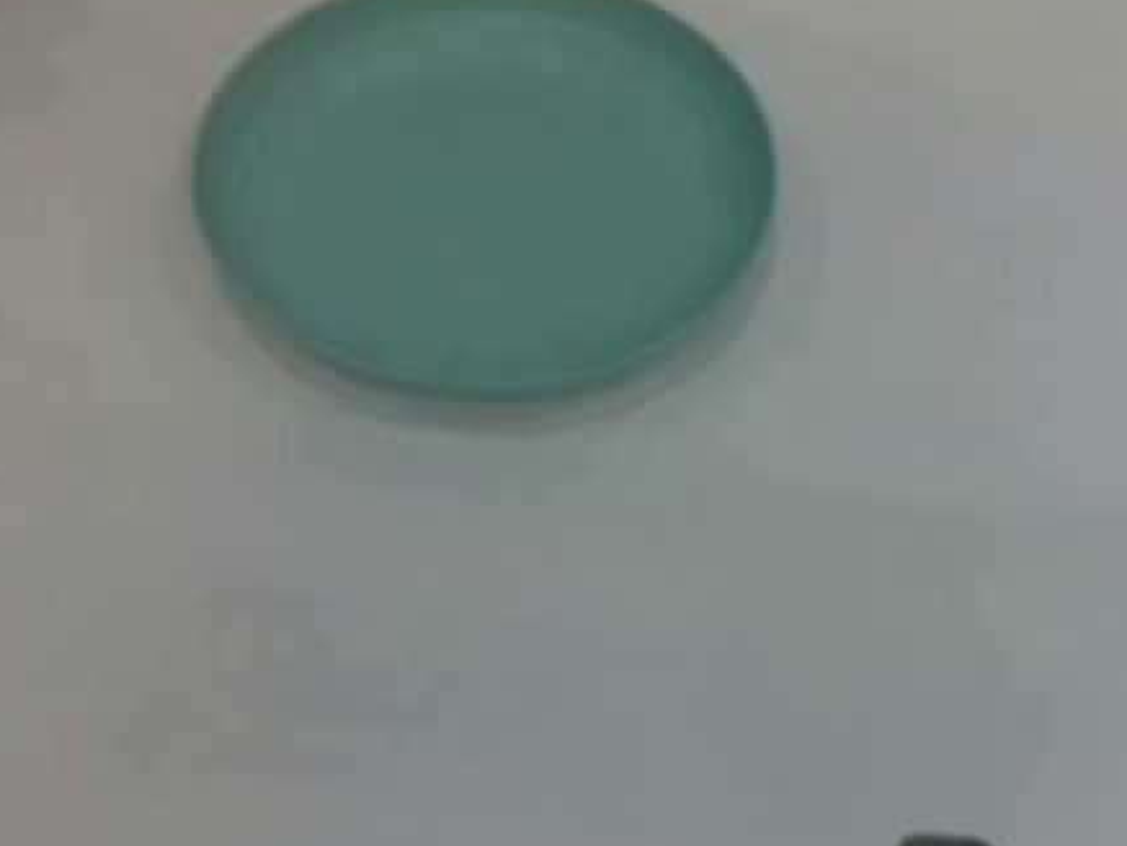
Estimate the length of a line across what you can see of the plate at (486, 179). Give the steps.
Actual size ≈ 20.3 cm
Opposite edges: (192, 184), (774, 184)
Apparent size = 774 - 192 = 582 px
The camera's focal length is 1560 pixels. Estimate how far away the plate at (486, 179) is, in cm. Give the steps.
Depth = focal length · actual size / apparent size = 1560 · 20.3 / 582 = 54.4 cm
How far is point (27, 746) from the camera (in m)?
0.452
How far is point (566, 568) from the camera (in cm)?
49.1
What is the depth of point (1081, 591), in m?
0.496
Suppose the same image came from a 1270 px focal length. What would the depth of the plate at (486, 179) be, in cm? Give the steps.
Depth = focal length · actual size / apparent size = 1270 · 20.3 / 582 = 44.3 cm
